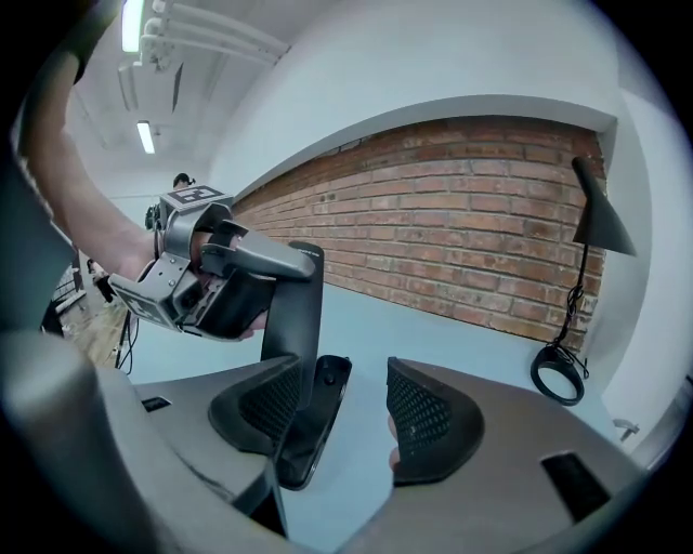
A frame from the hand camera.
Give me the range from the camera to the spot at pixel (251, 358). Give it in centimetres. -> About 29.6 centimetres.
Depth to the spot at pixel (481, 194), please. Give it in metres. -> About 0.380 metres.
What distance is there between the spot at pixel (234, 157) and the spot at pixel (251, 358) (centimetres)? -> About 219.6 centimetres.
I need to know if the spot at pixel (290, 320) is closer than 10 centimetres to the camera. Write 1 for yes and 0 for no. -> 0
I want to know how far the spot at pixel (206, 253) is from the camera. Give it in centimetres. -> About 12.5 centimetres.
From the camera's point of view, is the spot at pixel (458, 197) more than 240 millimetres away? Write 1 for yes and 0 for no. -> 1
